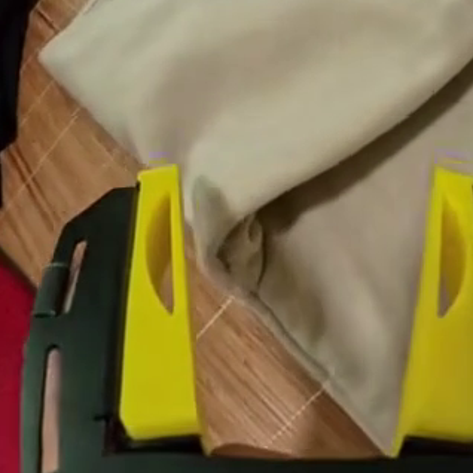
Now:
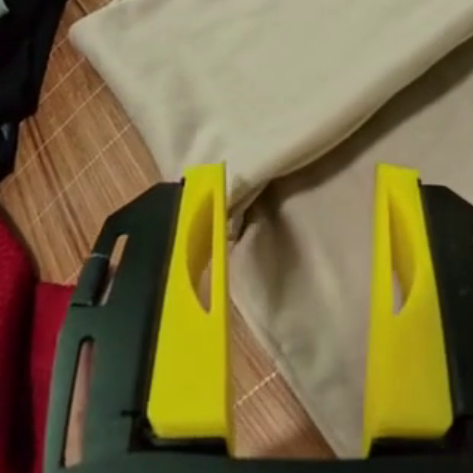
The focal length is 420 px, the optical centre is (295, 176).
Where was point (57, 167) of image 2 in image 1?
[49, 197]
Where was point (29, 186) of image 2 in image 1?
[22, 220]
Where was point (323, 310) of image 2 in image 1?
[360, 327]
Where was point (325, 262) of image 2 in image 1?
[355, 279]
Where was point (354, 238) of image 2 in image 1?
[382, 252]
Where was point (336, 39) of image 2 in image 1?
[338, 41]
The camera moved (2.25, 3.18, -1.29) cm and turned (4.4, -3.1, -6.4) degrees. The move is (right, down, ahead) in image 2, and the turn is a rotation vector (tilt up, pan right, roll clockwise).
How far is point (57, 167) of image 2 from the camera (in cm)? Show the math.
Same point in image 1: (49, 197)
Lens distortion: too large to triangulate
Depth by eye: about 37.4 cm
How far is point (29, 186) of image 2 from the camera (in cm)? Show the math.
Same point in image 1: (22, 220)
Lens distortion: too large to triangulate
Depth by eye: about 37.8 cm
